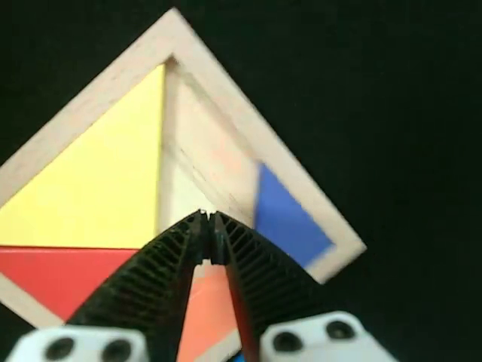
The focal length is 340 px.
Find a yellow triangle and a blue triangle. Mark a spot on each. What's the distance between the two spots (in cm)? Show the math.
Yellow triangle: at (93, 199), depth: about 13.1 cm
Blue triangle: at (282, 220), depth: about 14.2 cm
Offset in the image plane: about 7.4 cm
Depth offset = 14.2 - 13.1 = 1.1 cm
Straight-line distance = sqrt(offset in the image plane^2 + depth offset^2) = sqrt(7.4^2 + 1.1^2) = 7.5 cm
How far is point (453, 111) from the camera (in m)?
0.142
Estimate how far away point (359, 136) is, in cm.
14.0
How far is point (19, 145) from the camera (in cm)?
12.6
